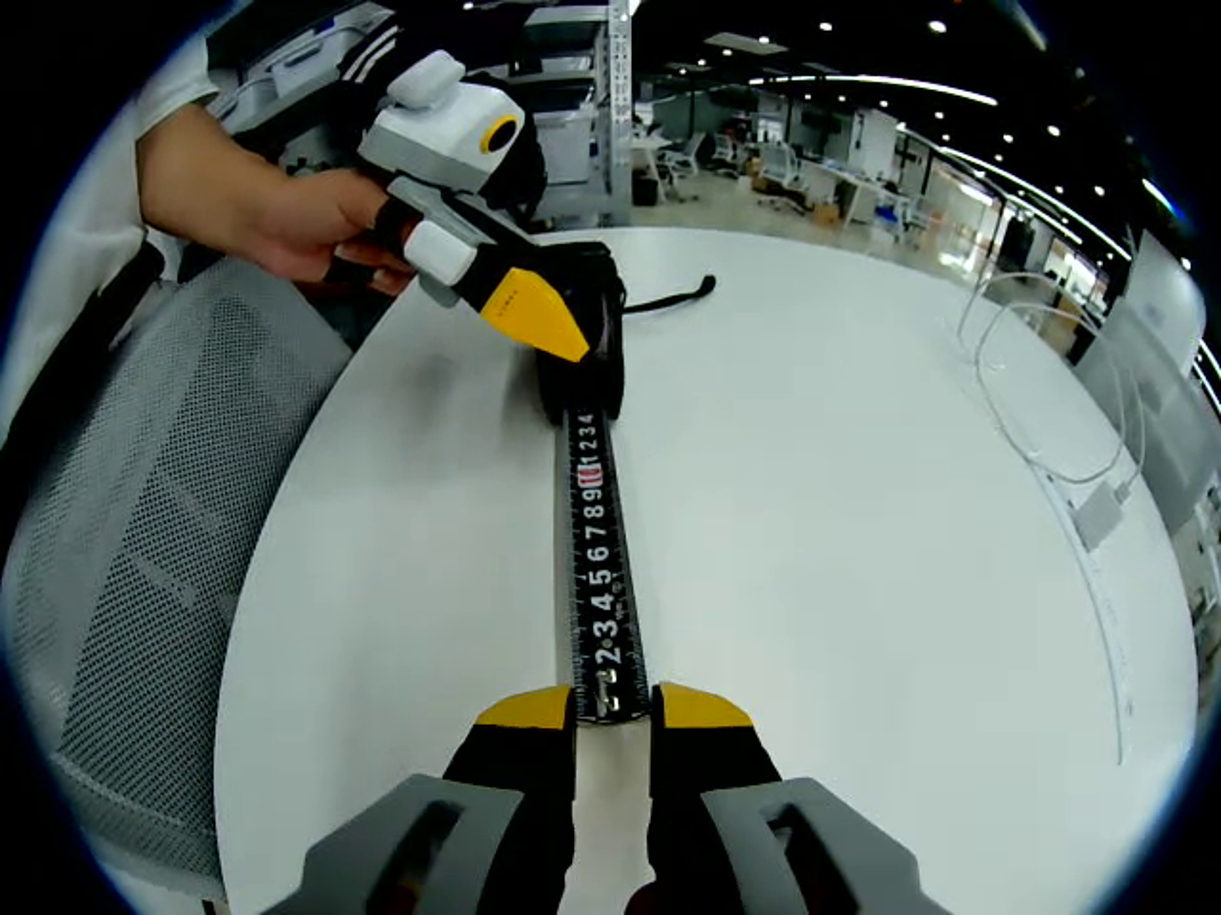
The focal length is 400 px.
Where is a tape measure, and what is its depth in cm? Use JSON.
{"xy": [607, 649], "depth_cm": 11.4}
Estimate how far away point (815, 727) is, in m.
0.121
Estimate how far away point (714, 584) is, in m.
0.161
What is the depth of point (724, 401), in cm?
23.5
